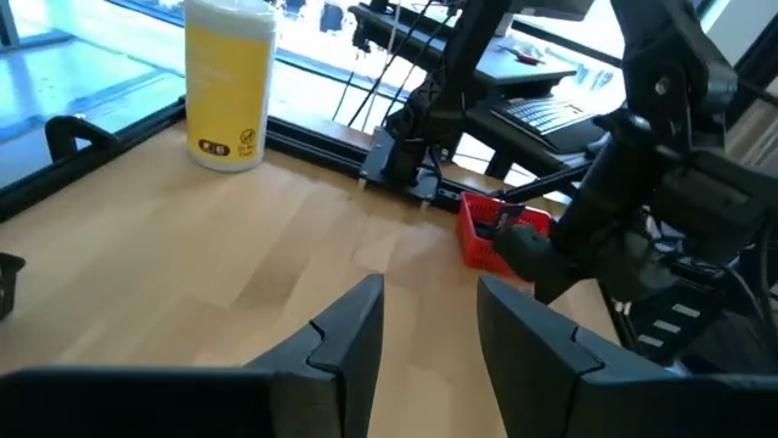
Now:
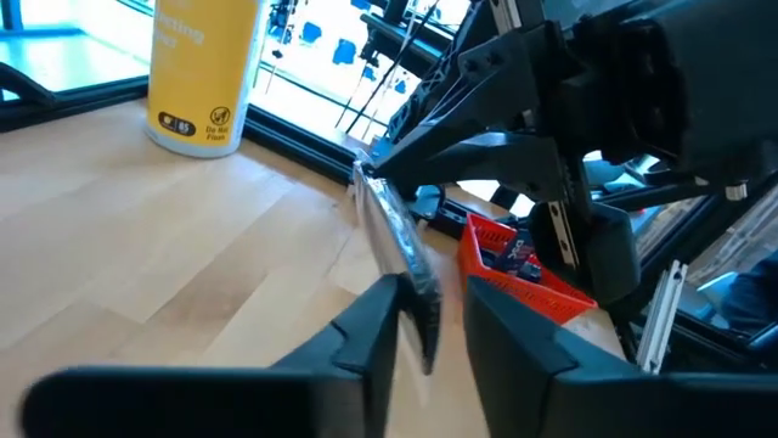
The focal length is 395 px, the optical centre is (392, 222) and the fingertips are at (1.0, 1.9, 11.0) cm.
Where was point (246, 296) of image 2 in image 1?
[295, 281]
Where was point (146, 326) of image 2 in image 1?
[232, 311]
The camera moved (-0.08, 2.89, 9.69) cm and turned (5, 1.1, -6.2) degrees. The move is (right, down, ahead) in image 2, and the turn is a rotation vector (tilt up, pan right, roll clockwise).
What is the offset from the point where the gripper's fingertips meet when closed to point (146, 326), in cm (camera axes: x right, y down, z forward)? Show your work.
Same point in image 1: (232, 311)
Lens distortion: small
Corrected for the turn = (232, 311) rotated by (-5, -1.1, 6.2) degrees = (209, 330)
Disparity in x = 209 - 146 = 63 px
Pixels from centre = 209 - 392 = -183 px
Depth = (focal length · move right - pixels from centre · move ahead) / disparity = (395 · (-0.08) - (-183) · 9.69) / 63 = (-31.6 - (-1773.27)) / 63 = 1741.67 / 63 = 27.6 cm
Right of the camera ≈ -17.4 cm
Down from the camera ≈ 7.3 cm
Offset = (right, down, depth) - fingertips = (-17.4, 7.3, 27.6) - (1.0, 1.9, 11.0) = (-18.4, 5.4, 16.6) cm
Is that point where the fingertips would close? no
